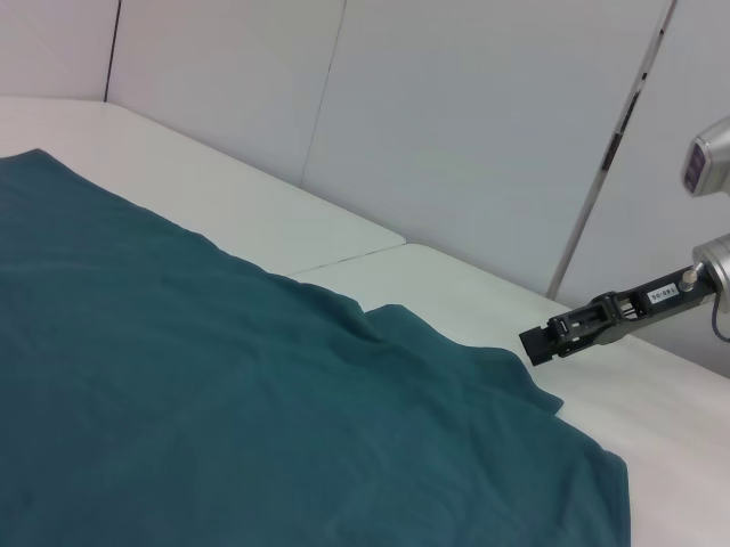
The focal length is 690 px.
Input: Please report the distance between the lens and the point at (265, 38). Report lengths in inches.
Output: 38.0 in.
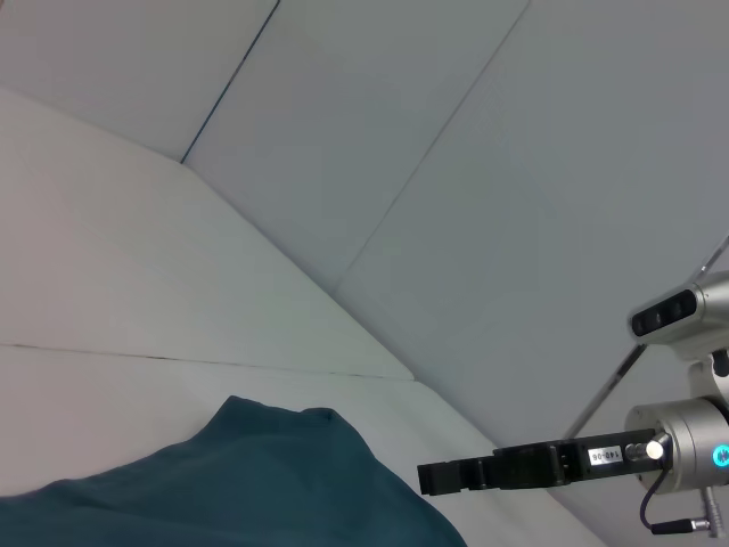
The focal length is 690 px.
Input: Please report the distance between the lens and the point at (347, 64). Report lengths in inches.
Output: 41.4 in.
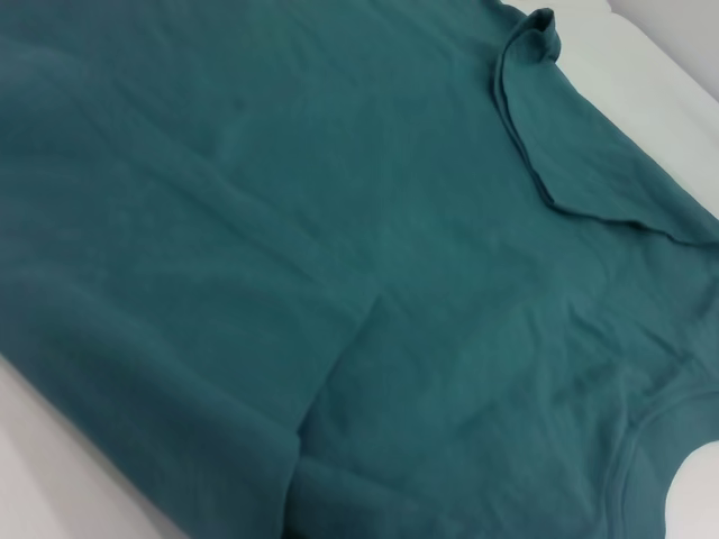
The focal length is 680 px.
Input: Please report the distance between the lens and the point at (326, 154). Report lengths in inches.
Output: 12.9 in.
